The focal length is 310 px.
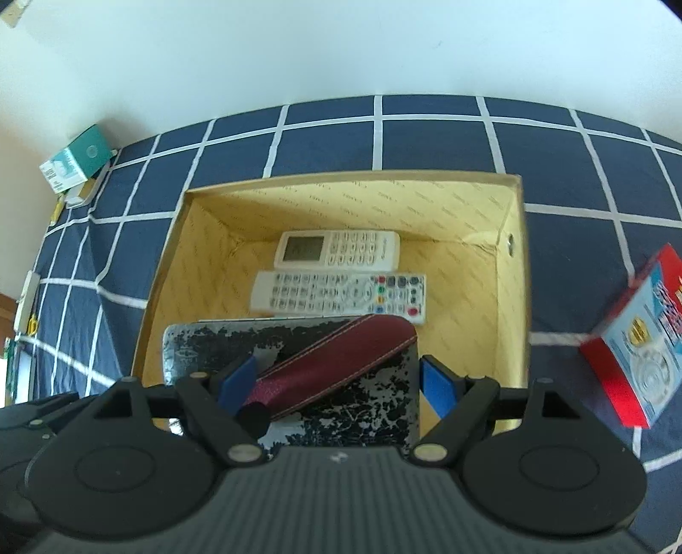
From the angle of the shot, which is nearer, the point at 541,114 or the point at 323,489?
the point at 323,489

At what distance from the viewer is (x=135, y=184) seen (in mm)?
509

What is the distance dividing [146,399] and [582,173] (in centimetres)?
46.4

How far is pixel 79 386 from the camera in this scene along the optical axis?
15.26 inches

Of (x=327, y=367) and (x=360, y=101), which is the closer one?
(x=327, y=367)

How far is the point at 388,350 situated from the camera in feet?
0.425

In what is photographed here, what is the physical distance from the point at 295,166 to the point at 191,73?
0.270m

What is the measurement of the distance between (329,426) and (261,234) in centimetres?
27.9

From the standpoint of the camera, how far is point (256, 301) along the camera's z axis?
1.038 feet

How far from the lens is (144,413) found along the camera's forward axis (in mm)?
66

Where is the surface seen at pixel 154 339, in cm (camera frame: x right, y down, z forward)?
(-17.2, 5.1, 26.0)

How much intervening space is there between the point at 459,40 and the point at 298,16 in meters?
0.216

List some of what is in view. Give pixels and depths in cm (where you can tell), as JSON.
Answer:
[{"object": "screen", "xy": [304, 249], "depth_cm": 33.0}, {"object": "blue checked bedcover", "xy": [426, 132], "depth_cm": 37.4}, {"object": "teal carton", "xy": [76, 164]}, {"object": "box floor", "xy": [464, 298], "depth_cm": 28.9}]

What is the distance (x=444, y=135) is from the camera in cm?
36.5

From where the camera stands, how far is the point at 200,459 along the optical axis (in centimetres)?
5.1

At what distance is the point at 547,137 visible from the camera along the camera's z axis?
32.5 centimetres

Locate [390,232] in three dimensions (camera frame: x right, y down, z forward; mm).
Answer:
(53, -54, 312)

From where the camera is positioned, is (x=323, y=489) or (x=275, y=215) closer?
(x=323, y=489)
